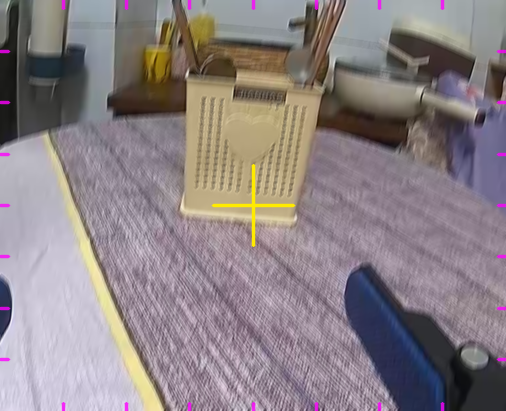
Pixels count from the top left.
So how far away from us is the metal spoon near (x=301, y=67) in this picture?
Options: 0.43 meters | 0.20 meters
0.43 meters
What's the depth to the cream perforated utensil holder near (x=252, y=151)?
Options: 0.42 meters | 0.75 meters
0.42 meters
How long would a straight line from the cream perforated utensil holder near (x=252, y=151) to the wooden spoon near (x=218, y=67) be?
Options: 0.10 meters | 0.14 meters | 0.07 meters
0.10 meters
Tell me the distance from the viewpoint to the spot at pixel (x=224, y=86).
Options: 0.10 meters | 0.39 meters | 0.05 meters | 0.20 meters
0.39 meters
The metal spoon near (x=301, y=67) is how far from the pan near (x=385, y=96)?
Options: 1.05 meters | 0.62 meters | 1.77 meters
0.62 meters
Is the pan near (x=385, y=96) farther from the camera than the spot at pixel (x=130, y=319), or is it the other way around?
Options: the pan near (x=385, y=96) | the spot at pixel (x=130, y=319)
the pan near (x=385, y=96)
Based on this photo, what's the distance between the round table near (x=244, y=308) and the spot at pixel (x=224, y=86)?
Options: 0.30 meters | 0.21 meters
0.21 meters
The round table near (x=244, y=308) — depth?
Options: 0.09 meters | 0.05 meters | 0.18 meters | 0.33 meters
0.33 meters
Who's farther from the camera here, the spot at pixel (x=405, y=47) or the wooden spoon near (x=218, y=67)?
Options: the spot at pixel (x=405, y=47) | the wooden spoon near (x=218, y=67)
the spot at pixel (x=405, y=47)
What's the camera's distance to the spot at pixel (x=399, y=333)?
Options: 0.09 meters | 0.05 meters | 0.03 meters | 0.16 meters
0.09 meters
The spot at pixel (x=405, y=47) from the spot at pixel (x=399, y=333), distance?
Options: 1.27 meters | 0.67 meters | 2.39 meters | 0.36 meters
1.27 meters
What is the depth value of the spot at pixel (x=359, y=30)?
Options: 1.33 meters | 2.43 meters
1.33 meters
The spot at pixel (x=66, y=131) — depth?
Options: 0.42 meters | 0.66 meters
0.66 meters
